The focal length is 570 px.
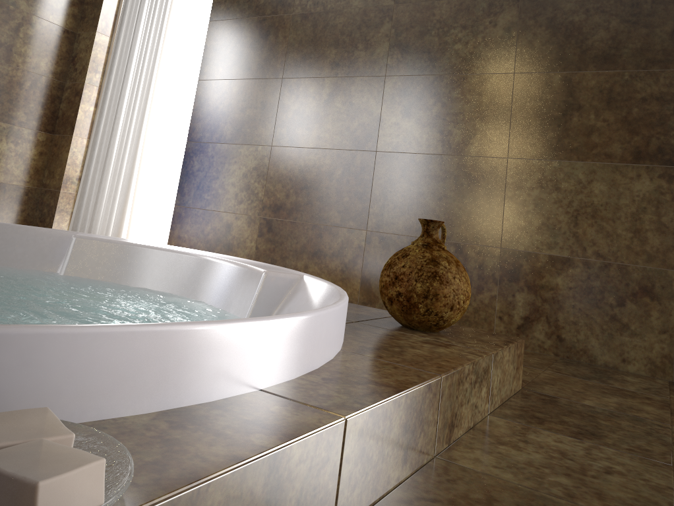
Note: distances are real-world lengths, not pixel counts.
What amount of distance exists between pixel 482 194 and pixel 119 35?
2.51 metres

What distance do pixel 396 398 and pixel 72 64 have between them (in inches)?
145

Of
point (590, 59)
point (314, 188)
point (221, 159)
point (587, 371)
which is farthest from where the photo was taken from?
point (221, 159)

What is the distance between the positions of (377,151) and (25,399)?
2137mm

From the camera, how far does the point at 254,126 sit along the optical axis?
2.90 m

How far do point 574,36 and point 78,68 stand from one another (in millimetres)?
3088

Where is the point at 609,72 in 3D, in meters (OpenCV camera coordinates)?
(1.04, -0.68, 2.09)

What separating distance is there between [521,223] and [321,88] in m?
1.15

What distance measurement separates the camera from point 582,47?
6.99ft

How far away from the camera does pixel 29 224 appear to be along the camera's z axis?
12.1ft

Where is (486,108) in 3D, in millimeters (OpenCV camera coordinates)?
(625, -592, 2312)

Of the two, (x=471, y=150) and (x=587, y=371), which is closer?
(x=587, y=371)

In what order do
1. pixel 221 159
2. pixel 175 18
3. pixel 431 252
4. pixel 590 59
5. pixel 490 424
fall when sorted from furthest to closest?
pixel 175 18
pixel 221 159
pixel 590 59
pixel 431 252
pixel 490 424

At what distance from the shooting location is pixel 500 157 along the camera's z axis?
2283mm

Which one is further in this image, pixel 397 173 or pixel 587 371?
pixel 397 173

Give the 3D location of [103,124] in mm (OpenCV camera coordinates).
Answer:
(-1433, -773, 3408)

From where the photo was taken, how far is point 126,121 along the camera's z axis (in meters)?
3.30

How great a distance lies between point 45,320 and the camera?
121cm

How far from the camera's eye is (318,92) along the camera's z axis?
2714 mm

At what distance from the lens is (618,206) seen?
2078 mm

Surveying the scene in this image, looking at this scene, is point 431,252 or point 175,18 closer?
point 431,252

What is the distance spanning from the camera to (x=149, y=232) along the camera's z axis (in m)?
3.96

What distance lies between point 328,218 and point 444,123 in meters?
0.69
